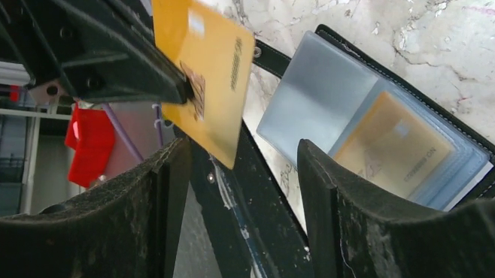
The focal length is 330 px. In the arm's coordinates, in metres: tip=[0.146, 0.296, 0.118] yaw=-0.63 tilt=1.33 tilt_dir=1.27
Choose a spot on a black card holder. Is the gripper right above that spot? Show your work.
Black card holder: at (271, 60)
Where the gripper would land: (242, 145)
Gap right in the picture ≈ -0.075 m (measured in the arm's xy plane; from this camera angle, the point appears right of the landing spot)
Gap up in the picture ≈ 0.090 m
Picture right, in the arm's axes = (cos(yaw), sin(yaw)) = (cos(-0.63), sin(-0.63)) = (0.808, -0.589)
Picture up, in the arm's axes = (-sin(yaw), cos(yaw)) = (0.589, 0.808)
Move = gap right × picture right + gap up × picture up = -0.075 × (0.808, -0.589) + 0.090 × (0.589, 0.808) = (-0.008, 0.117) m
Goal = tip + move = (0.146, 0.296) + (-0.008, 0.117) = (0.138, 0.413) m
Length of the move = √((-0.008)² + 0.117²) = 0.117 m
Lined up (within 0.02 m)? 0.117 ≥ 0.02, so no
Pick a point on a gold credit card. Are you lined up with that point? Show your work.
Gold credit card: at (204, 42)
Where the gripper would land: (242, 145)
Gap right in the picture ≈ 0.020 m (measured in the arm's xy plane; from this camera angle, the point appears left of the landing spot)
Gap up in the picture ≈ 0.033 m
Picture right, in the arm's axes = (cos(yaw), sin(yaw)) = (cos(-0.63), sin(-0.63)) = (0.808, -0.589)
Picture up, in the arm's axes = (-sin(yaw), cos(yaw)) = (0.589, 0.808)
Move = gap right × picture right + gap up × picture up = 0.020 × (0.808, -0.589) + 0.033 × (0.589, 0.808) = (0.036, 0.015) m
Goal = tip + move = (0.146, 0.296) + (0.036, 0.015) = (0.182, 0.311) m
Length of the move = √(0.036² + 0.015²) = 0.039 m
Lined up (within 0.02 m)? 0.039 ≥ 0.02, so no
